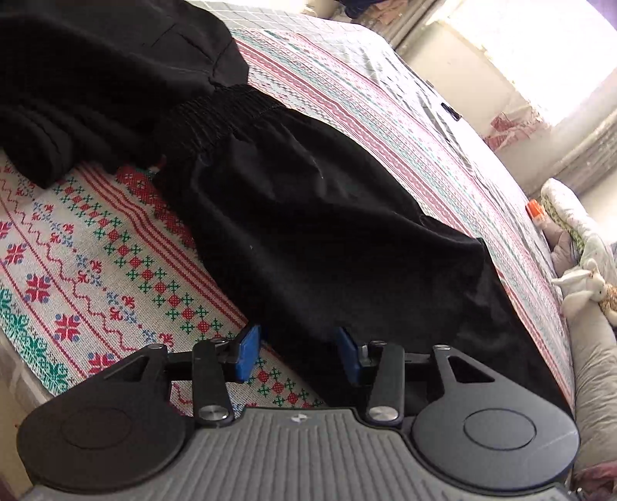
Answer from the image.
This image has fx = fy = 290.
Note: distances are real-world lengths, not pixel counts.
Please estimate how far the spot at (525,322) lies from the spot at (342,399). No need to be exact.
Just about 46 cm.
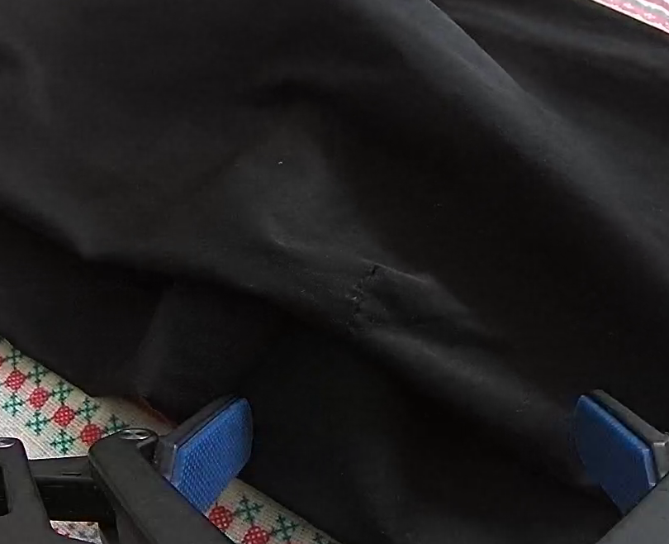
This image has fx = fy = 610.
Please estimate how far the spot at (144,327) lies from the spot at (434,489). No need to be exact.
Just about 8 cm.
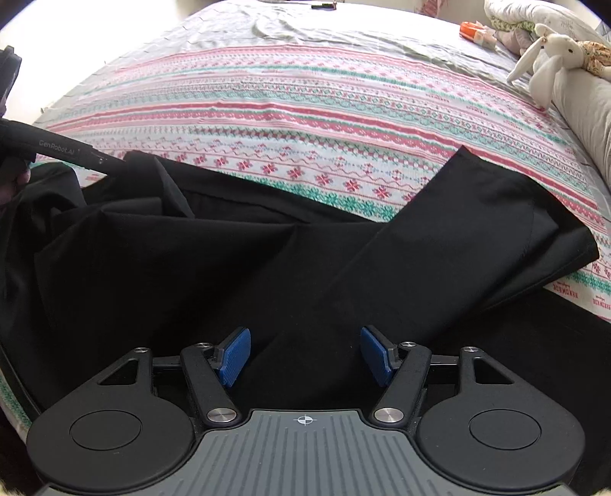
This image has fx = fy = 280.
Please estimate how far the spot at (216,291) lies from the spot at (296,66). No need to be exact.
Just about 42 cm.
